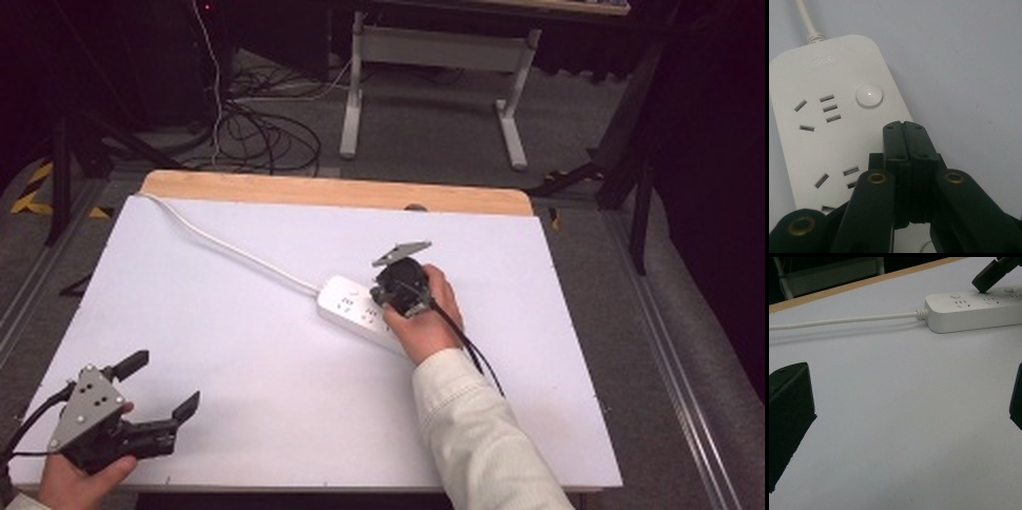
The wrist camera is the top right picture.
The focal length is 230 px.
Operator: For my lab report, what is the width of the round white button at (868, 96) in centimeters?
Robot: 1.4 centimetres
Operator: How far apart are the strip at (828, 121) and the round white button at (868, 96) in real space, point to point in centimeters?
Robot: 2.5 centimetres
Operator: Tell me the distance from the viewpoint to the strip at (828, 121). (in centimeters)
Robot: 11.8 centimetres
